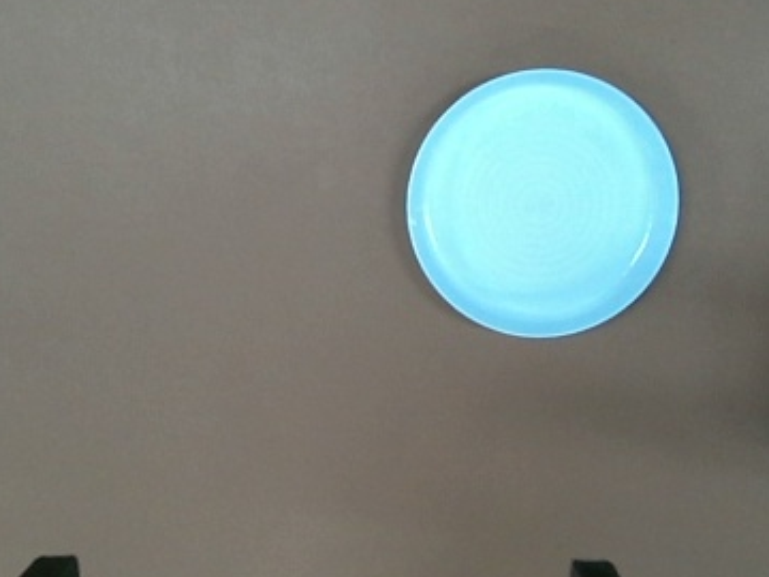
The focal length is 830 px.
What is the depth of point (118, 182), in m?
0.621
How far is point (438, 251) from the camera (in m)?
0.598
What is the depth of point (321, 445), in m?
0.641
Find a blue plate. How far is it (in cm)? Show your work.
Pixel: (543, 186)
Edge pixels: (409, 203), (678, 203)
Span in the image = 678 - 409 = 269 px
Actual span: about 18.6 cm
Depth = focal length * actual span / span in the image = 830 * 18.6 / 269 = 57.4 cm
